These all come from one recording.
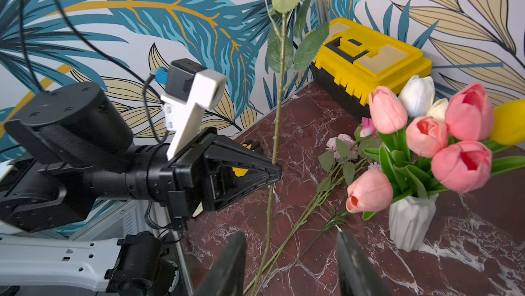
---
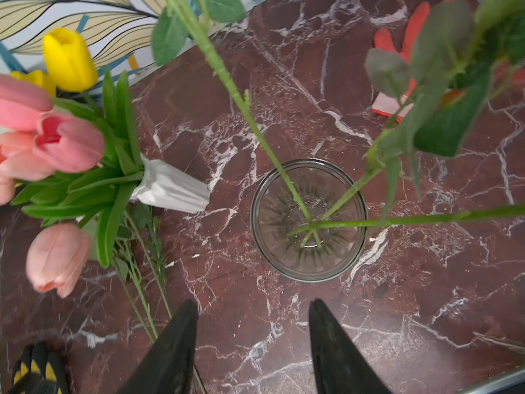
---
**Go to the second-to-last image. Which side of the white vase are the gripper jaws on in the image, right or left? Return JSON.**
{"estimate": "left"}

